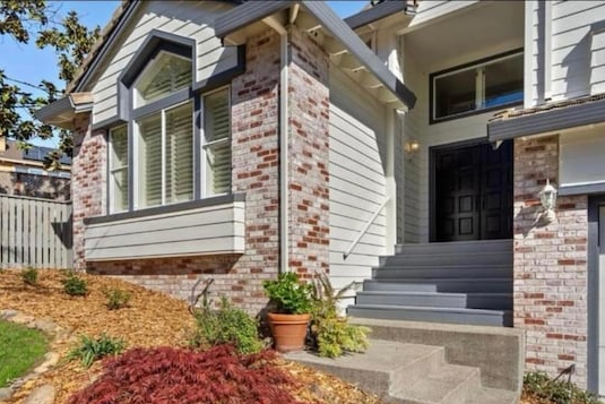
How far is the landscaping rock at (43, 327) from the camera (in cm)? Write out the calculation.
Edges: (31, 322), (57, 332)
True size ≈ 30.3 cm
Size in pixels = √((57 − 31)² + (332 − 322)²) = 28 px
Focal length ≈ 440 px
Depth = focal length × true size / size in pixels = 440 × 30.3 / 28 = 476.1 cm
